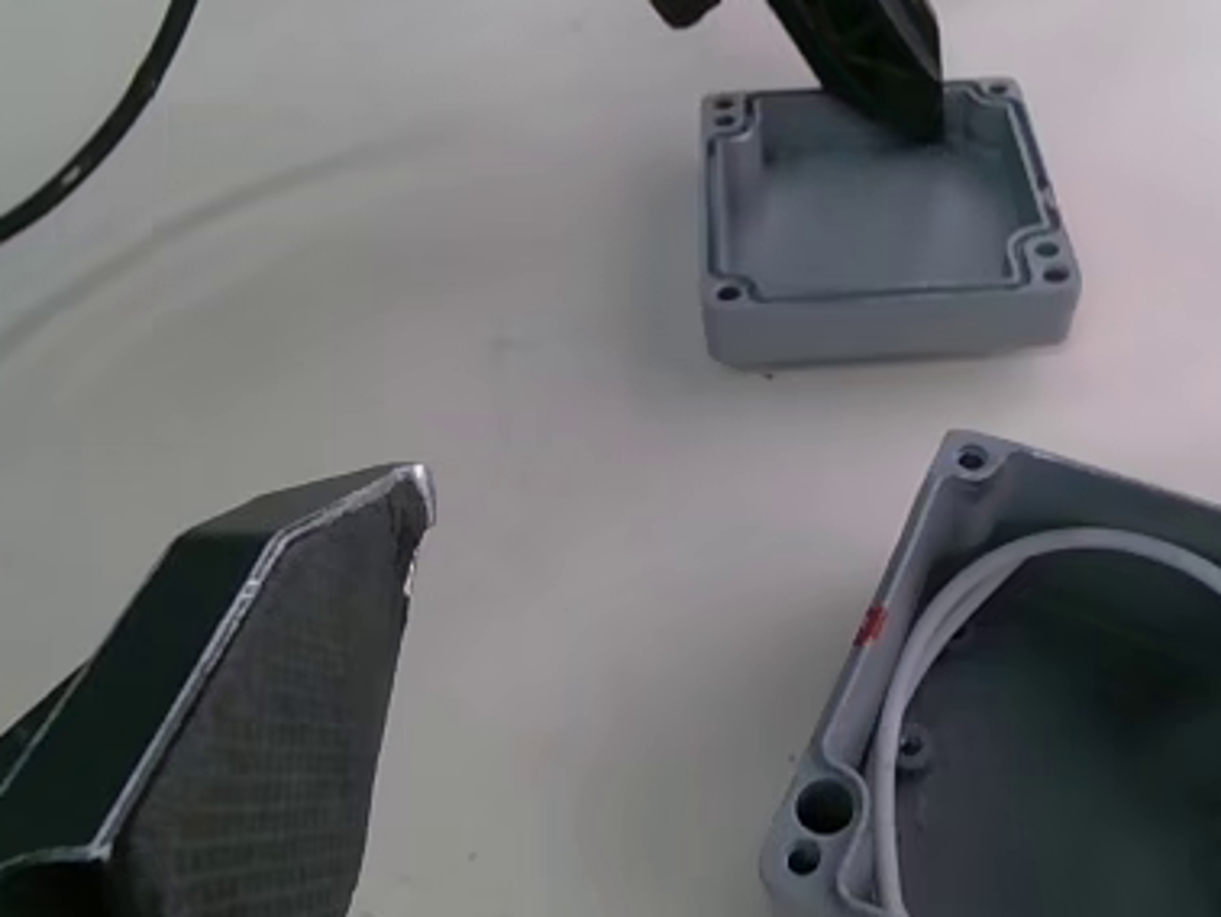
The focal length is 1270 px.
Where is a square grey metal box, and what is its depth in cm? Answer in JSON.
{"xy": [860, 247], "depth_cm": 26.1}
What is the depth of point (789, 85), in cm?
31.3
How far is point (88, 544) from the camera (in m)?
0.242
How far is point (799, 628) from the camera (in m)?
0.220
